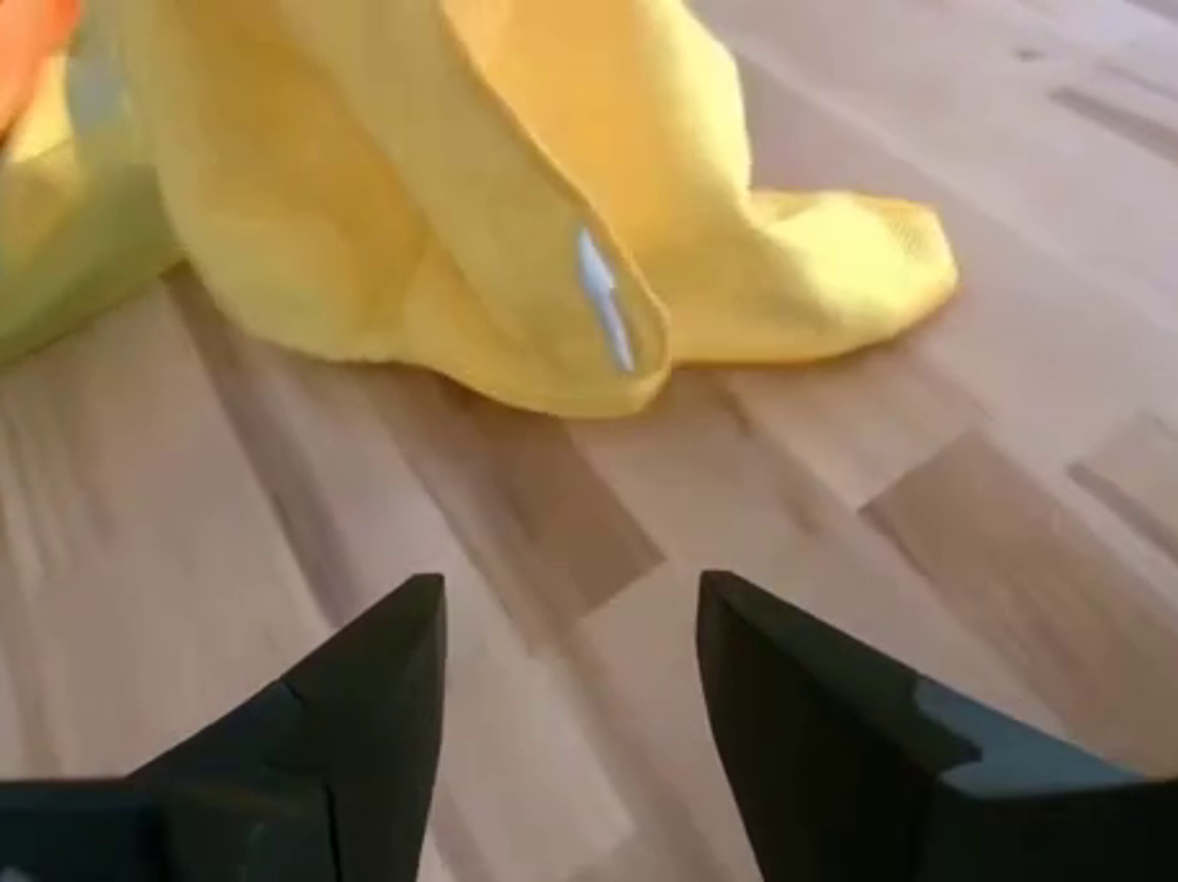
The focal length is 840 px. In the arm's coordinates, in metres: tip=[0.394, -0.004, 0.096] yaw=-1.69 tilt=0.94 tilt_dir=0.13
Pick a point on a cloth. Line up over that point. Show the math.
Cloth: pixel (466, 207)
Going straight down, the gripper lands at: (687, 762)
Gap right in the picture: about -0.029 m
Gap up in the picture: about 0.116 m
Picture right, in the arm's axes = (cos(yaw), sin(yaw)) = (cos(-1.69), sin(-1.69)) = (-0.119, -0.993)
Picture up, in the arm's axes = (-sin(yaw), cos(yaw)) = (0.993, -0.119)
Move = gap right * picture right + gap up * picture up = -0.029 * (-0.119, -0.993) + 0.116 * (0.993, -0.119) = (0.119, 0.015) m
Target = tip + move = (0.394, -0.004) + (0.119, 0.015) = (0.513, 0.011) m
Length of the move = sqrt(0.119^2 + 0.015^2) = 0.120 m
Lined up before moving (within 0.02 m)? 0.120 >= 0.02, so no
